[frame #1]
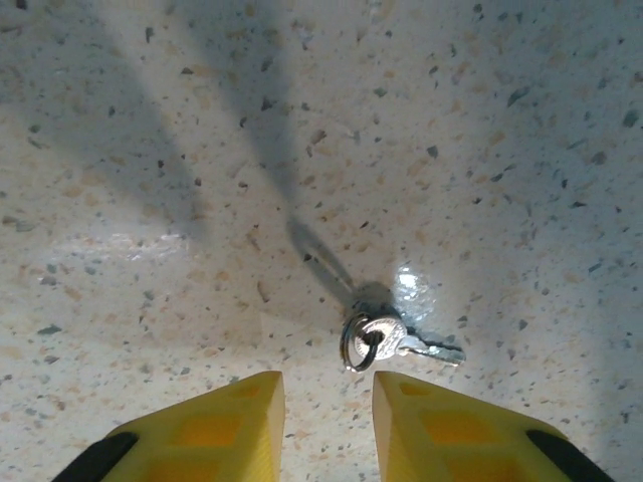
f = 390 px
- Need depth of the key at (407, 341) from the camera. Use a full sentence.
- The depth of the key at (407, 341) is 10.8 cm.
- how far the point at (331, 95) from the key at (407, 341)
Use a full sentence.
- The direct distance between the point at (331, 95) and the key at (407, 341) works out to 6.7 cm.
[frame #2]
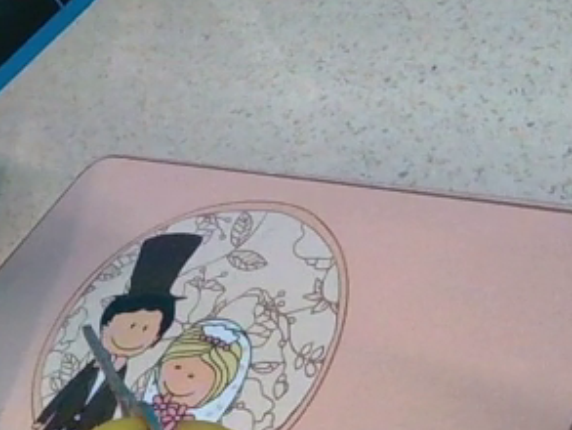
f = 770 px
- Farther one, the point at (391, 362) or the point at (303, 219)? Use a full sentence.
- When the point at (391, 362) and the point at (303, 219) are compared by camera distance, the farther is the point at (303, 219).
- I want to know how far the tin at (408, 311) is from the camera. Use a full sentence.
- The z-distance from the camera to the tin at (408, 311) is 22.4 cm.
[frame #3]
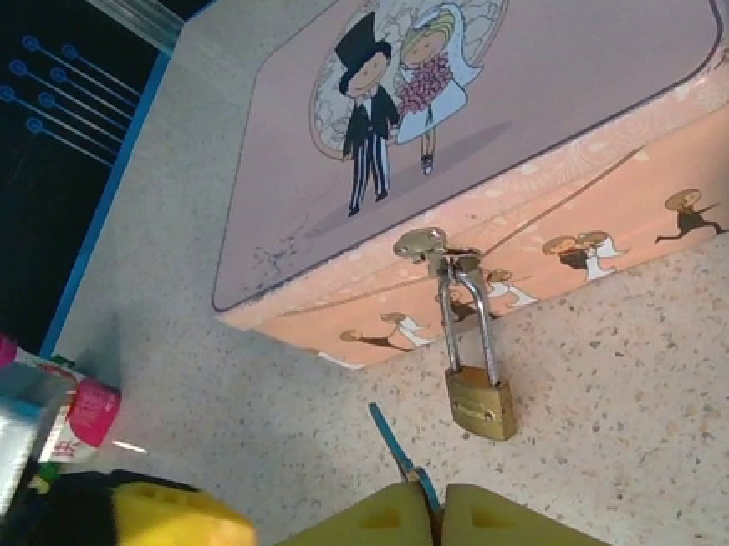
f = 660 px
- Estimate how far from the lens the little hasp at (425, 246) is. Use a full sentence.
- The image puts the little hasp at (425, 246) at a depth of 24.2 cm.
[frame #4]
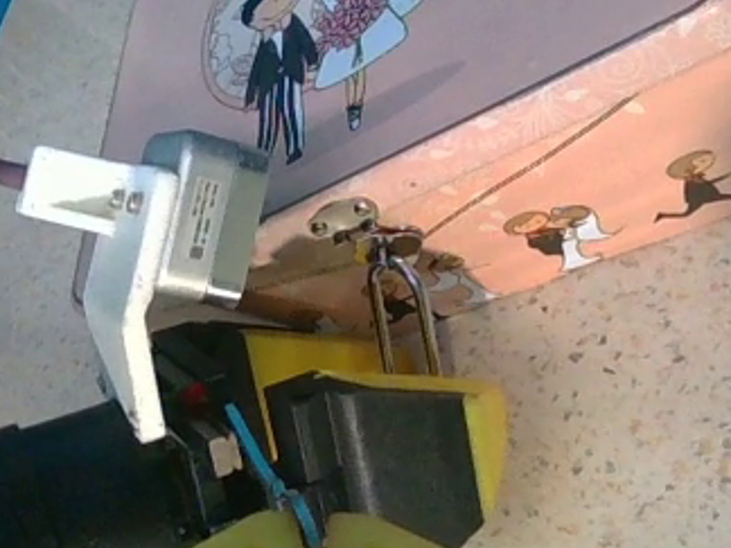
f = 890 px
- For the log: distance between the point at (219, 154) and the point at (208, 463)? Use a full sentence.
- The Euclidean distance from the point at (219, 154) to the point at (208, 463) measures 7.4 cm.
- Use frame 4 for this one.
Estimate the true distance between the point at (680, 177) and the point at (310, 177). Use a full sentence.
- Measured in 3D, the distance from the point at (680, 177) to the point at (310, 177) is 10.2 cm.
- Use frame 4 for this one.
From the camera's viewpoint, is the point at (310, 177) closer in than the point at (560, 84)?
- No.
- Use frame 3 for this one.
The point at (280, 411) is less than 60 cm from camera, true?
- Yes.
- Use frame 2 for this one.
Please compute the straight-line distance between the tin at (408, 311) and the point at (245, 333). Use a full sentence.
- The tin at (408, 311) and the point at (245, 333) sit about 5.1 cm from each other.
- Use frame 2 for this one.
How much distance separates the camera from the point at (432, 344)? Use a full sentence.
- The camera sees the point at (432, 344) at a depth of 21.3 cm.
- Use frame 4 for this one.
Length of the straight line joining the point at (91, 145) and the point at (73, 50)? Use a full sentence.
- distance from the point at (91, 145) to the point at (73, 50) is roughly 13.5 cm
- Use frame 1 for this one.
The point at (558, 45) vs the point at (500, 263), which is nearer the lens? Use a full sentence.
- Between the point at (500, 263) and the point at (558, 45), the nearer to the camera turns out to be the point at (558, 45).
